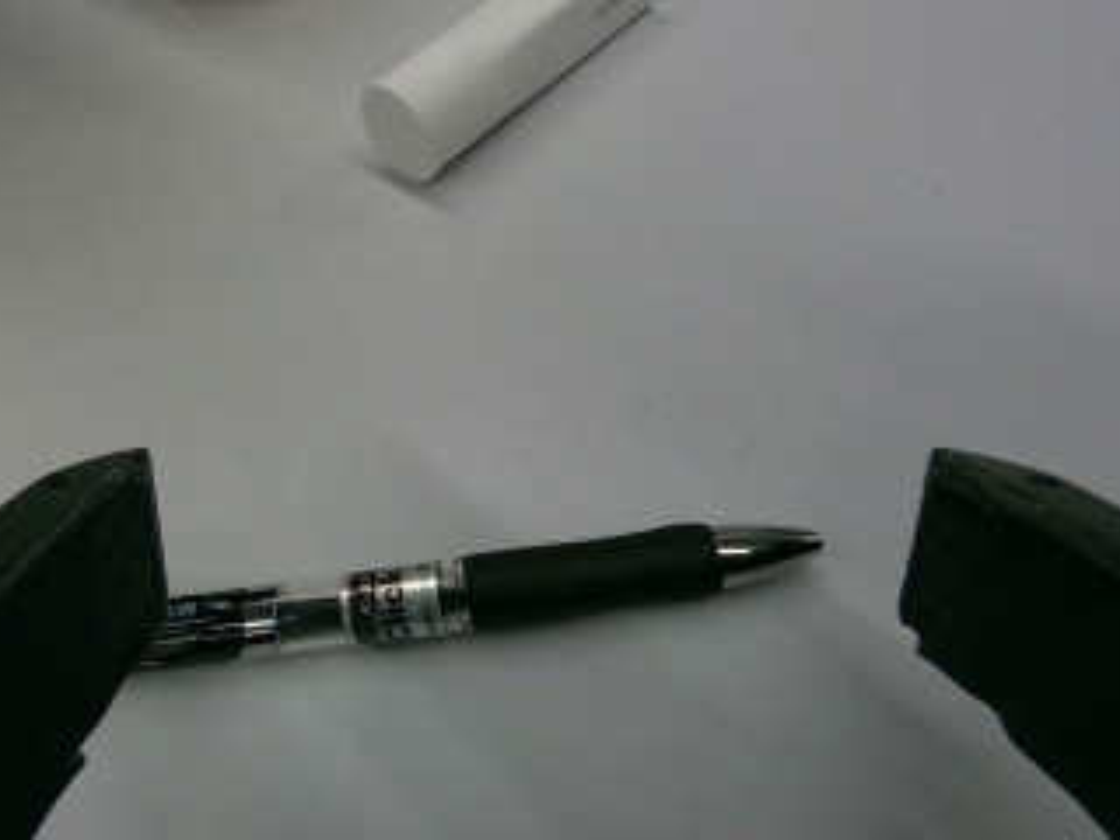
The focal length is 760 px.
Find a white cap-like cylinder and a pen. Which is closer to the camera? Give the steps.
White cap-like cylinder: pixel (481, 71), depth: about 17.4 cm
Pen: pixel (519, 586), depth: about 11.7 cm
Comparison: 11.7 < 17.4
Answer: pen
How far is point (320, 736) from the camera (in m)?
0.119
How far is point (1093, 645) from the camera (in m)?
0.065
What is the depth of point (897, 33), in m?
0.185
